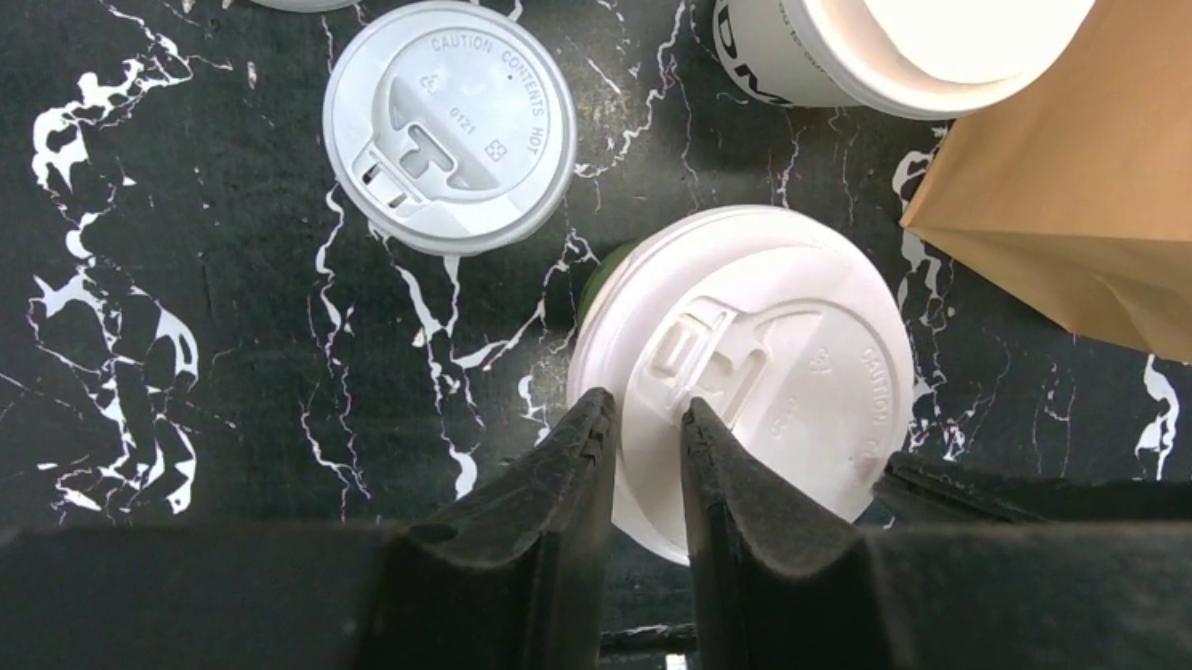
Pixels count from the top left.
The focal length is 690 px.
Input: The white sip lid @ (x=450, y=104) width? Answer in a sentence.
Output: The span of the white sip lid @ (x=450, y=104) from edge to edge is 8.5 centimetres.
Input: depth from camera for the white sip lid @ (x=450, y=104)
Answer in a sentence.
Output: From where the picture was taken, the white sip lid @ (x=450, y=104) is about 24.1 centimetres away.
